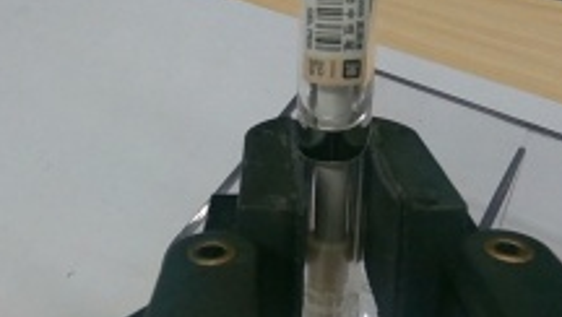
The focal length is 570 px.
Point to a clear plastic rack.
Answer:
(506, 183)

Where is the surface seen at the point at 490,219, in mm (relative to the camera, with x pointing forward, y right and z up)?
(207, 76, -22)

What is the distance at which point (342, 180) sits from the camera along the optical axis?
89mm

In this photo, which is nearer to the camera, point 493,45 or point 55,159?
point 55,159

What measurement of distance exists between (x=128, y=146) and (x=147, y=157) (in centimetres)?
1.2

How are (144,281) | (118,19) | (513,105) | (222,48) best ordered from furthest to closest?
(118,19) → (222,48) → (513,105) → (144,281)

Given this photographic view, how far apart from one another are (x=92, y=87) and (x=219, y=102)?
68mm

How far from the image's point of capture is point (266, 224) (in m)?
0.076

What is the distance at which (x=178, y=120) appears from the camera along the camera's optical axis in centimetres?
25.8

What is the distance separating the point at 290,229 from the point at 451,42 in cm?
24.4

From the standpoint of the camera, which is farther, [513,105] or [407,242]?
[513,105]

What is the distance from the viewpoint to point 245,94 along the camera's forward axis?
0.263 meters

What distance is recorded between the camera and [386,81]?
0.848 ft

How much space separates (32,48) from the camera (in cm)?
30.3

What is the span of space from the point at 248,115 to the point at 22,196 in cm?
10.3

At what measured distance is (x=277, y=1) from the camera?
335mm

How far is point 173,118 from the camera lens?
25.9 centimetres

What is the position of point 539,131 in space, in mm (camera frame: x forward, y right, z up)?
(230, 105, 11)
